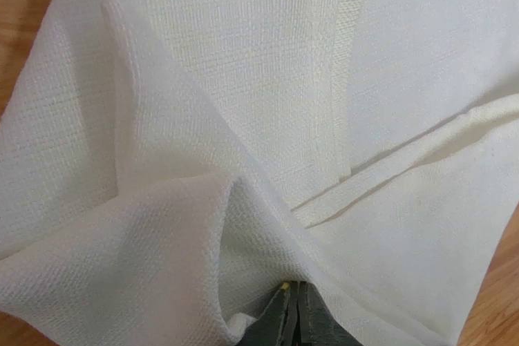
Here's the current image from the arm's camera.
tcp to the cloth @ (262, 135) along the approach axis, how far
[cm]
2.7 cm
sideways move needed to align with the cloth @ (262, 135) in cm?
left by 1.0 cm
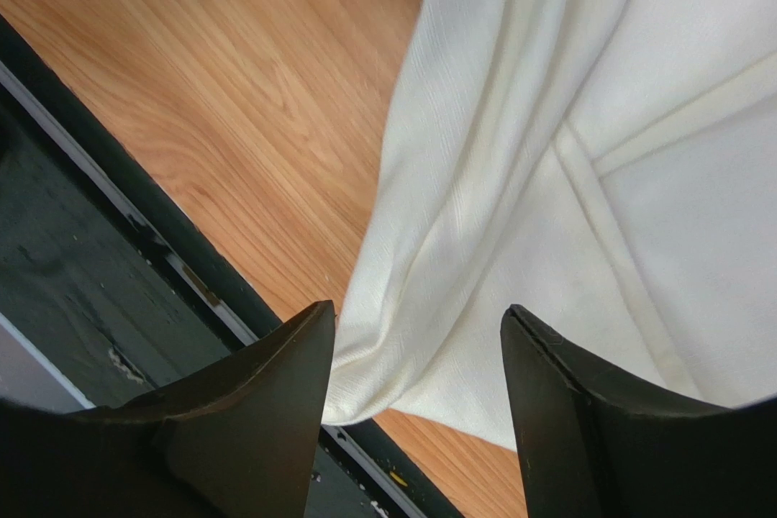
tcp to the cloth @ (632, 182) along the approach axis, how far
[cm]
4.8 cm
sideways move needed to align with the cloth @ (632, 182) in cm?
right by 8.0 cm
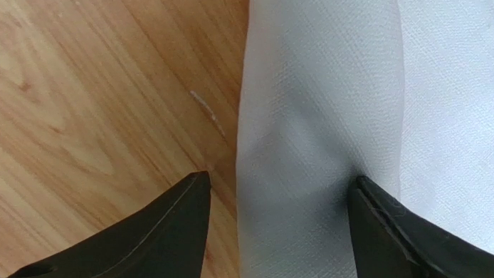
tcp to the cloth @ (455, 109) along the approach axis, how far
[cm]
4.4 cm
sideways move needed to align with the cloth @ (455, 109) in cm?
right by 7.2 cm
